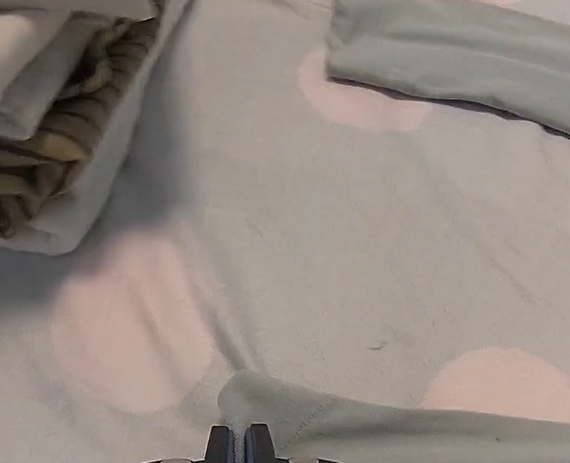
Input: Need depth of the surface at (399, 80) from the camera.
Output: About 10.7 in
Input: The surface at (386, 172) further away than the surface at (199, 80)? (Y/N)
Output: N
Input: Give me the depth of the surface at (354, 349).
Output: About 7.3 in
